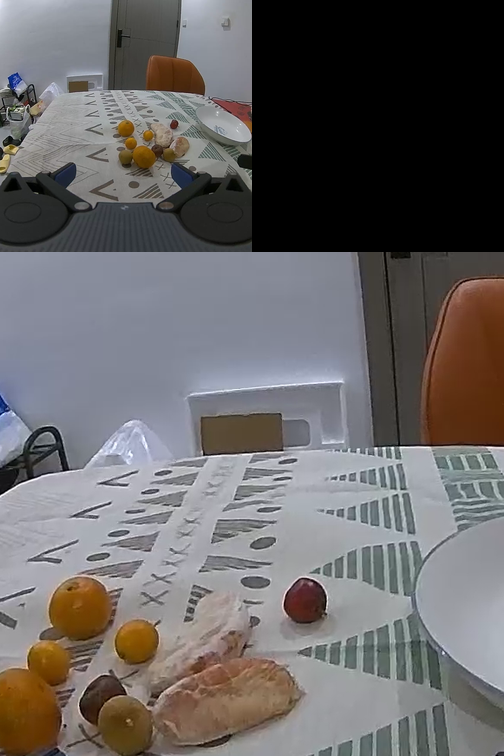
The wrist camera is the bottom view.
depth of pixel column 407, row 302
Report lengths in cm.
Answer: ~167.9 centimeters
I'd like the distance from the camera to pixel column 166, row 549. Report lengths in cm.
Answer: ~47.3 centimeters
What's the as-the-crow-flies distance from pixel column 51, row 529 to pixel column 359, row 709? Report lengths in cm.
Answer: ~35.9 centimeters
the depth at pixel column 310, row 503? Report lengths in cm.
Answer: ~50.3 centimeters
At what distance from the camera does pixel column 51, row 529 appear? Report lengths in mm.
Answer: ~555 millimeters
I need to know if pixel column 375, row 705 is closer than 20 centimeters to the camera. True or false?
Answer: false
